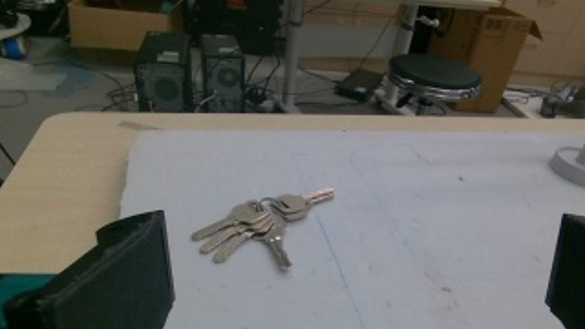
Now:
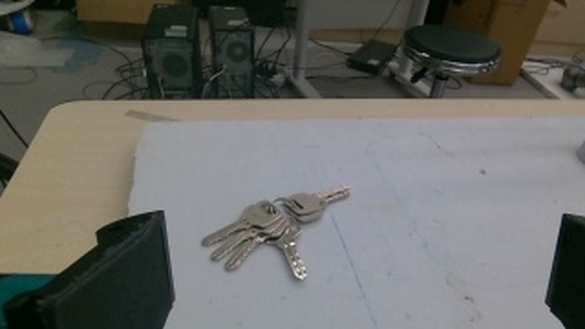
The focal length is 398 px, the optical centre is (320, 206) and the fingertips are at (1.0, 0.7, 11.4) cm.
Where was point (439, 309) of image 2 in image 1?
[418, 298]
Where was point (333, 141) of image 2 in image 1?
[319, 150]
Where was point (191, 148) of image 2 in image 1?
[182, 154]
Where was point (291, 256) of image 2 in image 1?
[277, 250]
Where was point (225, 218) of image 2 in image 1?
[215, 215]
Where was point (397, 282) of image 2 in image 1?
[378, 274]
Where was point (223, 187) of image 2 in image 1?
[213, 188]
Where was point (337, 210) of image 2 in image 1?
[321, 210]
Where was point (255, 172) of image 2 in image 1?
[243, 176]
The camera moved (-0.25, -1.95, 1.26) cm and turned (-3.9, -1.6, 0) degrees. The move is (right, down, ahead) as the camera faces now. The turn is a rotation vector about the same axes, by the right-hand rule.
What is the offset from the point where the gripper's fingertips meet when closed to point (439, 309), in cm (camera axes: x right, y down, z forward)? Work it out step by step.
Same point in image 1: (418, 298)
Lens distortion: small
Without the rotation = (418, 298) rotated by (3.9, 1.6, 0) degrees = (428, 270)
Disparity in y = 270 − 309 = -39 px
Pixels from centre = 270 − 206 = 64 px
Depth = (focal length × move down − pixels from centre × move ahead) ÷ disparity = (398 × (-1.95) − 64 × 1.26) ÷ (-39) = (-776.1 − 80.64) ÷ (-39) = -856.74 ÷ (-39) = 22.0 cm
Right of the camera = (x − centre x) × depth ÷ focal length = (439 − 320) × 22.0 ÷ 398 = 6.6 cm
Down from the camera = (y − centre y) × depth ÷ focal length = (309 − 206) × 22.0 ÷ 398 = 5.7 cm
Offset = (right, down, depth) − fingertips = (6.6, 5.7, 22.0) − (1.0, 0.7, 11.4) = (5.6, 5.0, 10.6) cm
Would the fingertips close on that exact spot? no
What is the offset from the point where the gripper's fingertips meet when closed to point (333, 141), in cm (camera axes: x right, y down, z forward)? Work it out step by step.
Same point in image 1: (319, 150)
Lens distortion: small
Without the rotation = (319, 150) rotated by (3.9, 1.6, 0) degrees = (330, 122)
Disparity in y = 122 − 141 = -19 px
Pixels from centre = 122 − 206 = -84 px
Depth = (focal length × move down − pixels from centre × move ahead) ÷ disparity = (398 × (-1.95) − (-84) × 1.26) ÷ (-19) = (-776.1 − (-105.84)) ÷ (-19) = -670.26 ÷ (-19) = 35.3 cm
Right of the camera = (x − centre x) × depth ÷ focal length = (333 − 320) × 35.3 ÷ 398 = 1.2 cm
Down from the camera = (y − centre y) × depth ÷ focal length = (141 − 206) × 35.3 ÷ 398 = -5.8 cm
Offset = (right, down, depth) − fingertips = (1.2, -5.8, 35.3) − (1.0, 0.7, 11.4) = (0.2, -6.5, 23.9) cm
Would the fingertips close on that exact spot? no
